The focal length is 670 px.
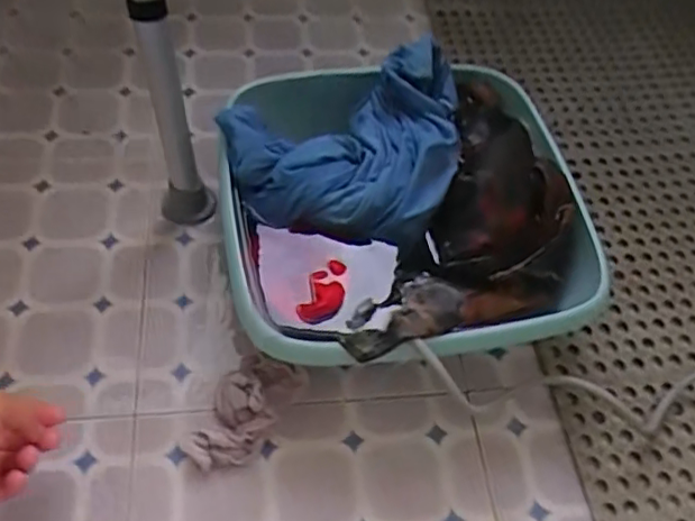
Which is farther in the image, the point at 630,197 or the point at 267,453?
the point at 630,197

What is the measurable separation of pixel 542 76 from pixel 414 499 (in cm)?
53.2

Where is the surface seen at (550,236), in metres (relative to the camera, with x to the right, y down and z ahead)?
(0.167, -0.020, 0.552)

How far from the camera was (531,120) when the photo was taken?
637mm

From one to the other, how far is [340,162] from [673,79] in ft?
1.755

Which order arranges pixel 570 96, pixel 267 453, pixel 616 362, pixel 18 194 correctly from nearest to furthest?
pixel 267 453, pixel 616 362, pixel 18 194, pixel 570 96

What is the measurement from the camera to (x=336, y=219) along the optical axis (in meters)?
0.544

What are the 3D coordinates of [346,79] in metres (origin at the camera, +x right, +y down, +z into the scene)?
(-0.001, -0.164, 0.607)

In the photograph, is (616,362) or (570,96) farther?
(570,96)

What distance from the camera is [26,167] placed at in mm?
761

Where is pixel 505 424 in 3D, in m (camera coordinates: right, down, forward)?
(0.139, 0.144, 0.589)

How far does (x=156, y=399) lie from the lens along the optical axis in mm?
595

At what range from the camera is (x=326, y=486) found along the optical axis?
0.561 metres

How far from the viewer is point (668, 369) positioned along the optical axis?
0.624m

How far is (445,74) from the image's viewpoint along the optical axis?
24.79 inches

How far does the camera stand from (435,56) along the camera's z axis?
0.596m

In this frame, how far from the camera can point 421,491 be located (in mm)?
564

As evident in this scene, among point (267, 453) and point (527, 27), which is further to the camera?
point (527, 27)

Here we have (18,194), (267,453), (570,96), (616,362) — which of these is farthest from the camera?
(570,96)

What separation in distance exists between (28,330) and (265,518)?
0.299 metres

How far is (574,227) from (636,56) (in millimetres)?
420

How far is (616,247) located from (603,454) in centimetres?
22.3

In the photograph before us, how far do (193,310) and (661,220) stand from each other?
19.74 inches
